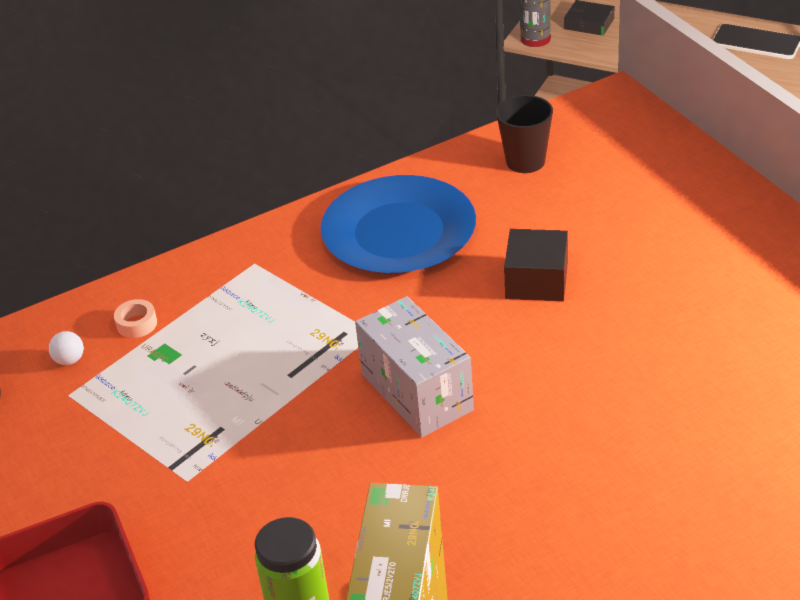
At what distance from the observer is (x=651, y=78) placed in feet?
6.812

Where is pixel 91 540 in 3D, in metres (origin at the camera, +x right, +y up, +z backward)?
(-0.322, -0.251, -1.548)

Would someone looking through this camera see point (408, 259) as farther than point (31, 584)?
Yes

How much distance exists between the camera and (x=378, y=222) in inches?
75.15

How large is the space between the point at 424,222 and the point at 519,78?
178.8 cm

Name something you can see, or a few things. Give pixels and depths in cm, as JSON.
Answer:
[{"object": "box", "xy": [536, 264], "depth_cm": 175.0}, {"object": "ball", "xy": [66, 348], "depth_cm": 173.0}]

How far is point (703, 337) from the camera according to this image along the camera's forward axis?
5.614ft

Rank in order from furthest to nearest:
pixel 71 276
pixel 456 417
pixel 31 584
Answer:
pixel 71 276 → pixel 456 417 → pixel 31 584

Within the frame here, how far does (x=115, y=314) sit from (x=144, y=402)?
0.144m

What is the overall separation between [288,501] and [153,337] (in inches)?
12.69

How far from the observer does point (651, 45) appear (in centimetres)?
204.4

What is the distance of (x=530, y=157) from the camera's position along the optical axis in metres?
1.948

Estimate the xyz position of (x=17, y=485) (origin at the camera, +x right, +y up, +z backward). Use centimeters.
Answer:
(-41.7, -20.2, -161.9)

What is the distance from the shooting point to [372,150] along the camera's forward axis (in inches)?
135.33

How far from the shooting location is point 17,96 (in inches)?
146.61

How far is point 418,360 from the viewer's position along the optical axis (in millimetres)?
1598

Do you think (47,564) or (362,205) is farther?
(362,205)

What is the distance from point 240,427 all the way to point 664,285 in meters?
0.536
